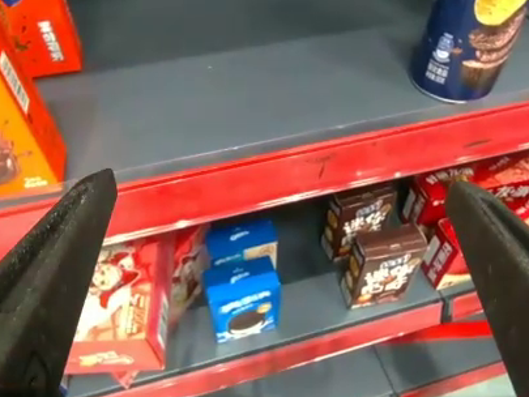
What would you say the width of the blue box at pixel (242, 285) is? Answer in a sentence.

The physical width of the blue box at pixel (242, 285) comes out to 9.7 cm.

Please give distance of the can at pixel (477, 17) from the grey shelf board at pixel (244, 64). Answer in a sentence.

Measured in 3D, the distance from the can at pixel (477, 17) to the grey shelf board at pixel (244, 64) is 17.8 cm.

